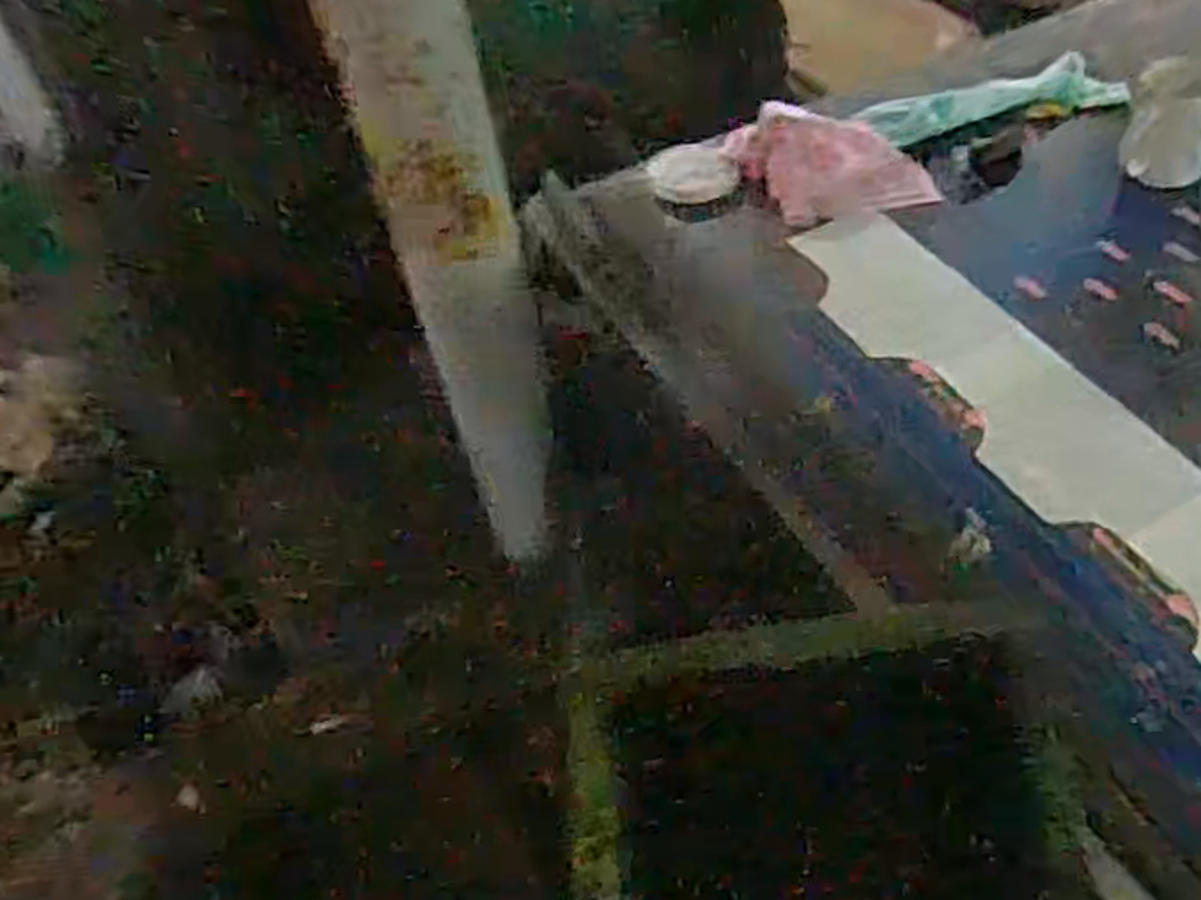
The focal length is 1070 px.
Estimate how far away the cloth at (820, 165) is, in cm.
110.3
